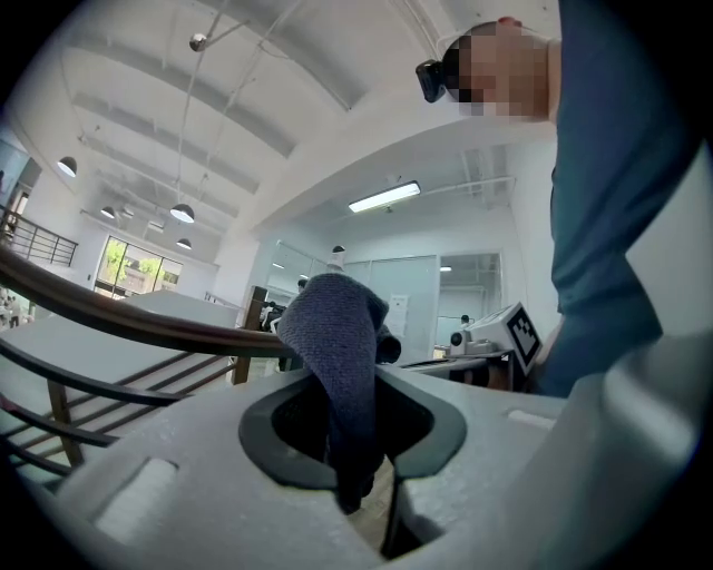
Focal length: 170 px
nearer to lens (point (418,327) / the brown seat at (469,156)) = not in the image
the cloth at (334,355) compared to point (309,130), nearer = the cloth at (334,355)
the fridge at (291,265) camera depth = not in frame
